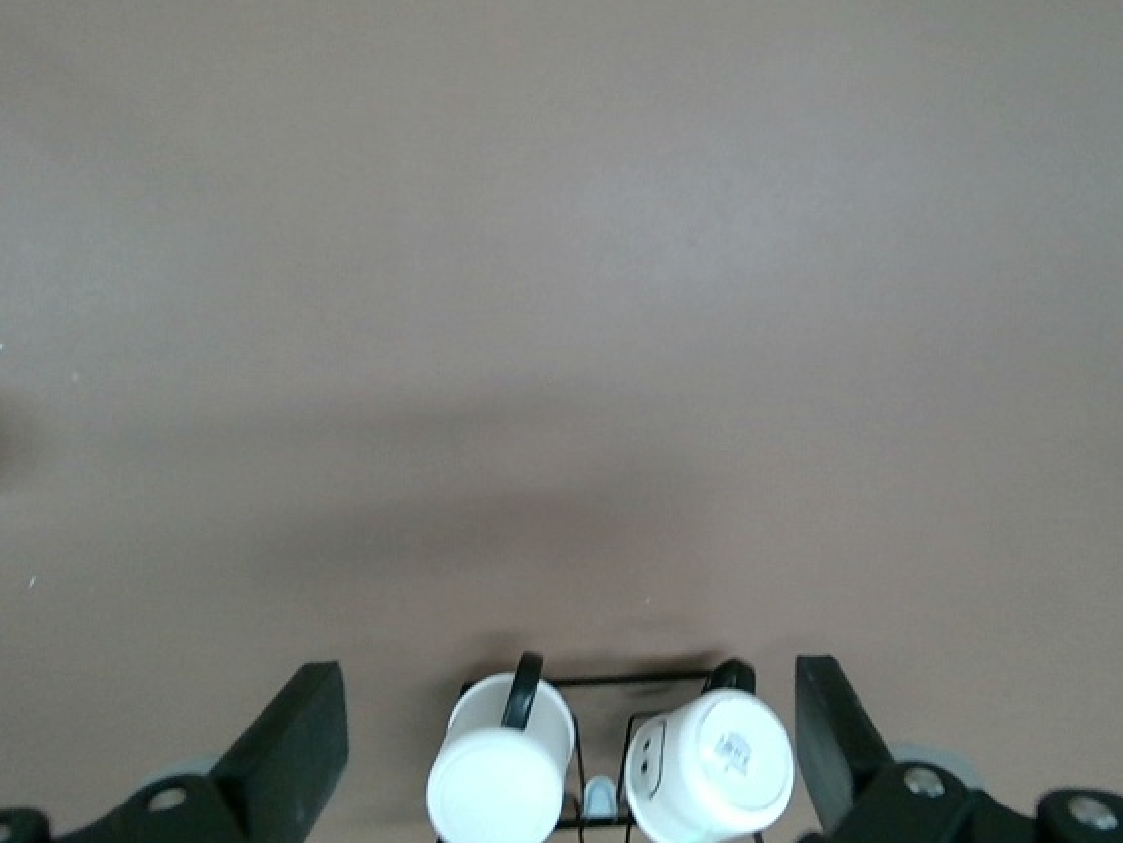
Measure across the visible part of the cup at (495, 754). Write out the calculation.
Real size ≈ 8.3 cm
Edge pixels: (446, 738), (566, 778)
Size in the image = √((566 − 446)² + (778 − 738)²) = 126 px
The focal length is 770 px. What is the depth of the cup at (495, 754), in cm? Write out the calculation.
Distance = focal length × real size ÷ size in the image = 770 × 8.3 ÷ 126 = 50.7 cm
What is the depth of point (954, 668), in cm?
64.7
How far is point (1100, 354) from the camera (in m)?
0.614
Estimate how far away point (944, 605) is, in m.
0.639
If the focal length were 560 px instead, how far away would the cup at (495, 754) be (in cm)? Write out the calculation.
Distance = focal length × real size ÷ size in the image = 560 × 8.3 ÷ 126 = 36.9 cm
